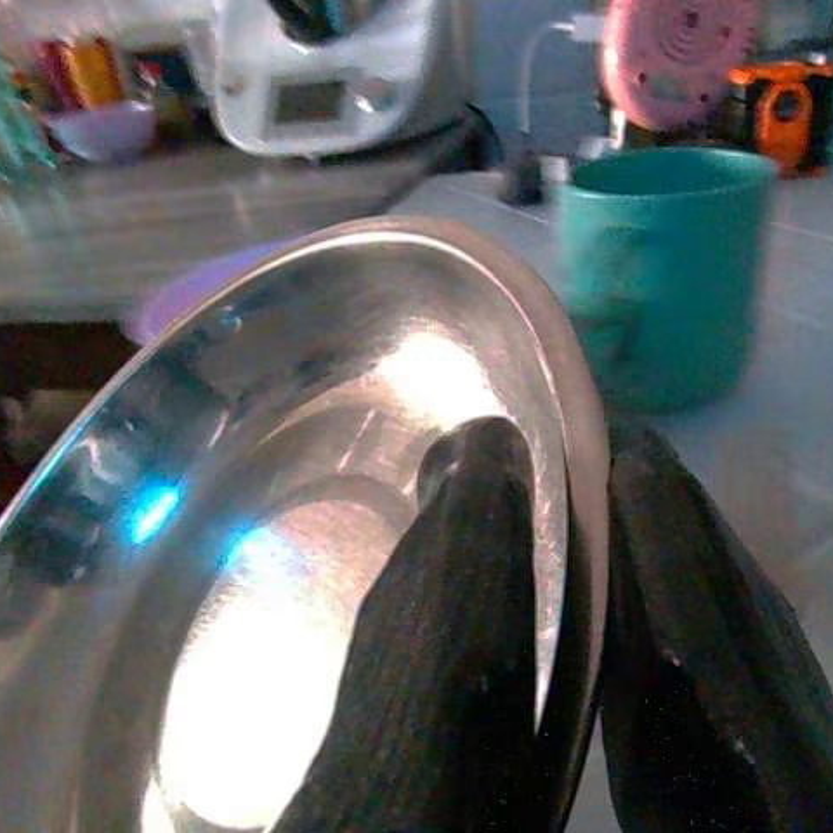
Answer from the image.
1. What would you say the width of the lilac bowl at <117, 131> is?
7.6 cm.
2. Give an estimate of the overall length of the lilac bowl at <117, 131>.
13.0 cm.
